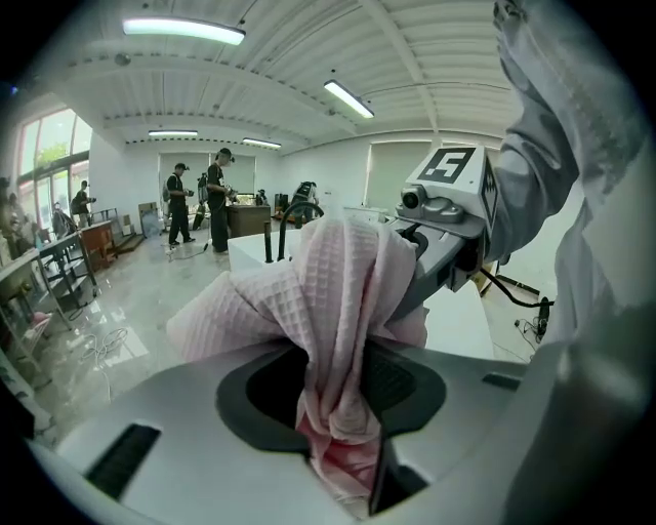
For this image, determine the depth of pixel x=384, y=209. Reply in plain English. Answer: It's about 353 cm away.
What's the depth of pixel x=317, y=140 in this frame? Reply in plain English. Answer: I'd say 410 cm.
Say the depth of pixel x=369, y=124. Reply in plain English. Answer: About 296 cm.
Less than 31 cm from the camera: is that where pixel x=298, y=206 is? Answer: no
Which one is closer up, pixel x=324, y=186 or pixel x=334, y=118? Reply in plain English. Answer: Pixel x=334, y=118, it seems.
